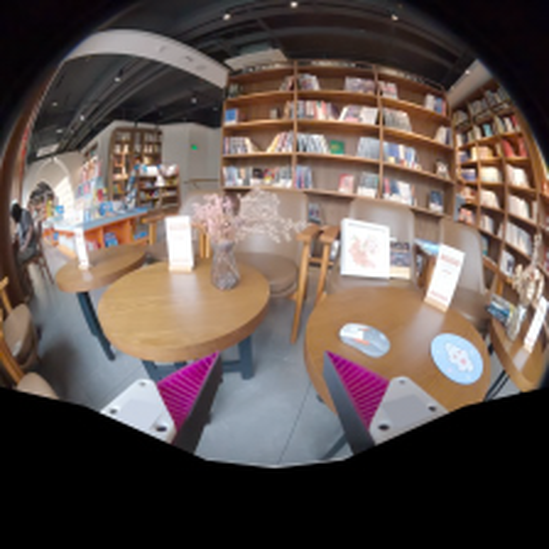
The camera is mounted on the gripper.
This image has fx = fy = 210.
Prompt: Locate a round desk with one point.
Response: (172, 314)

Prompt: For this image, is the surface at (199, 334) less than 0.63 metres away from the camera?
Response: Yes.

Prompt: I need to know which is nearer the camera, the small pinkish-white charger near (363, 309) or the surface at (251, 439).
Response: I can't see the small pinkish-white charger here.

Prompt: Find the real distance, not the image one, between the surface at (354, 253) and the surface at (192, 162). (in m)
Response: 6.194 metres.

